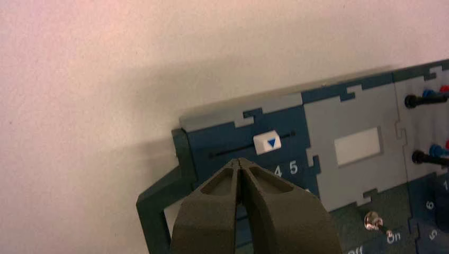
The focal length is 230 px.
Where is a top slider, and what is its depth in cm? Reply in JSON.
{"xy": [267, 142], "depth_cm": 17.1}
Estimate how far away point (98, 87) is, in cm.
22.9
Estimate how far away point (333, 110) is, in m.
0.198
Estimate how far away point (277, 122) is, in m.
0.185
